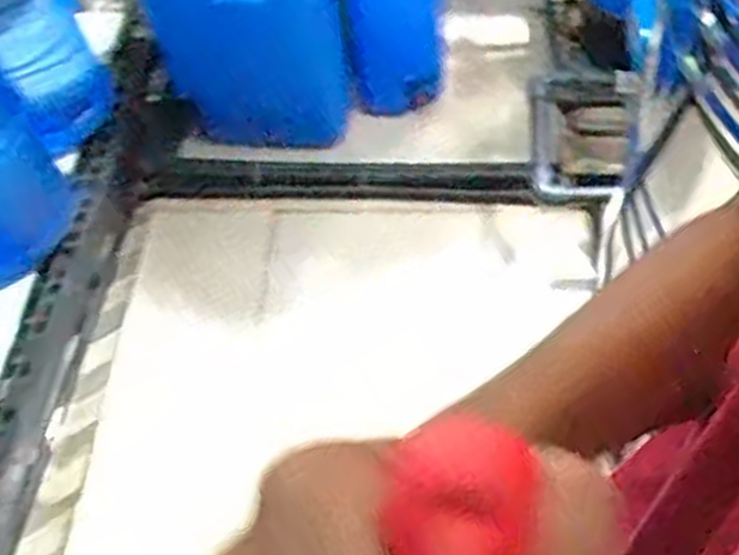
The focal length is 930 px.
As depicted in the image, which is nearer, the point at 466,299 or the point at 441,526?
the point at 441,526

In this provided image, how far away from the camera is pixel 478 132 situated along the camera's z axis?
193.9cm

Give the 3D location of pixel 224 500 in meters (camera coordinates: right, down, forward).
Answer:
(-0.218, 0.341, 1.445)

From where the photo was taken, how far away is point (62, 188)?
163.4 cm

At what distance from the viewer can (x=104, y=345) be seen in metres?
1.629

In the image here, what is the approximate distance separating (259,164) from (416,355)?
52.3 cm

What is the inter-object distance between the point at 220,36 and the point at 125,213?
356 mm

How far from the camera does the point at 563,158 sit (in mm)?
1692

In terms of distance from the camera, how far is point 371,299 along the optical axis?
66.19 inches

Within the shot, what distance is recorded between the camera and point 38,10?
1580 millimetres

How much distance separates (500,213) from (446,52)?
465 mm

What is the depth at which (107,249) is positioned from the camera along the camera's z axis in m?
1.671

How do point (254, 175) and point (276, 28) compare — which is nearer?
point (276, 28)

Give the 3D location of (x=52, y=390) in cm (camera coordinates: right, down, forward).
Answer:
(-48.9, 17.8, 152.2)

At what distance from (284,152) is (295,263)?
11.02 inches

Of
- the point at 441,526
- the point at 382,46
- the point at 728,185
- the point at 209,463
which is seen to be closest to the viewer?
the point at 441,526

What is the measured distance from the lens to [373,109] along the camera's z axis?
194.1cm

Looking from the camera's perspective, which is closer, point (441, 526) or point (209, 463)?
point (441, 526)

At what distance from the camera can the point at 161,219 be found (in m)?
1.788

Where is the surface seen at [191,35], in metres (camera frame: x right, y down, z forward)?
(-0.297, -0.410, 1.675)

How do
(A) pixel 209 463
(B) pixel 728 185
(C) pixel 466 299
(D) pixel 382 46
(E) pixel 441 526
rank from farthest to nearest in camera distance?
(D) pixel 382 46
(C) pixel 466 299
(A) pixel 209 463
(B) pixel 728 185
(E) pixel 441 526

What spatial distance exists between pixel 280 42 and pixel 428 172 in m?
0.353

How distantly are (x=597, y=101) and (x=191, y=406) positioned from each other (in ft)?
2.870
